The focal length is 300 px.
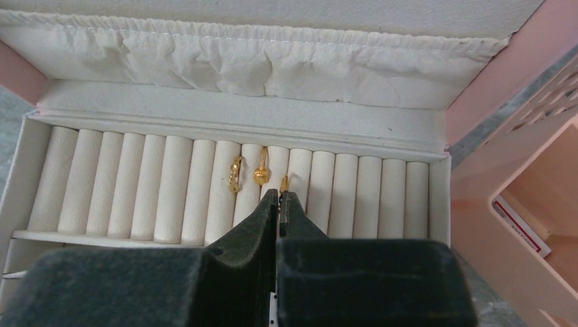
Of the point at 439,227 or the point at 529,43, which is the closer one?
the point at 529,43

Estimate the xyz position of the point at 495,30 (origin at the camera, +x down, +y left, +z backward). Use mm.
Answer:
(-47, -72, -105)

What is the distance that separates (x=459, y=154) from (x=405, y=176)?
0.319 ft

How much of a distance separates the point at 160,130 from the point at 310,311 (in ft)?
0.521

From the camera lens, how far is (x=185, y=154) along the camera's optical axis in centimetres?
16.8

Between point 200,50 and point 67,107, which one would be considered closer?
point 200,50

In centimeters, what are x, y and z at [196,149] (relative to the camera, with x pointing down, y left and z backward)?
(-0.7, 5.6, -16.9)

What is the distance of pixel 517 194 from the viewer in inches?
8.46

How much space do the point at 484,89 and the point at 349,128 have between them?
0.062 meters

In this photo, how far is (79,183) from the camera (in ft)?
0.544

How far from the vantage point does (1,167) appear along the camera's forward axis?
0.240m

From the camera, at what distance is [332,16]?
0.356ft

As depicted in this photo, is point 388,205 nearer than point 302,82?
No

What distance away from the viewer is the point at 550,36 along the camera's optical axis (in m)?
0.093

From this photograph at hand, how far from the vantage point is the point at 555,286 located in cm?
13.9

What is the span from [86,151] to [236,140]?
88 mm

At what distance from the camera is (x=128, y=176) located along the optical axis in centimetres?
16.7
